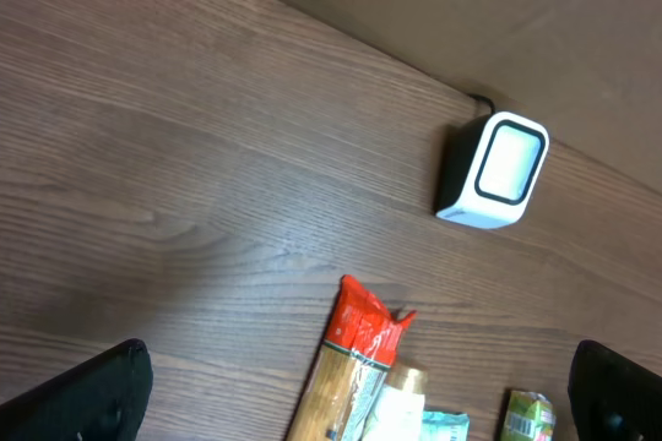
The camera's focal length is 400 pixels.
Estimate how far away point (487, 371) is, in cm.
50.4
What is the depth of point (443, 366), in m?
0.480
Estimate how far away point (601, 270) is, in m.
0.590
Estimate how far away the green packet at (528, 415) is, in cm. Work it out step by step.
Physical size: about 5.6 cm
Edges: (506, 415), (554, 415)
Apparent size = 554 - 506 = 48 px
Depth = focal length * physical size / apparent size = 400 * 5.6 / 48 = 46.7 cm
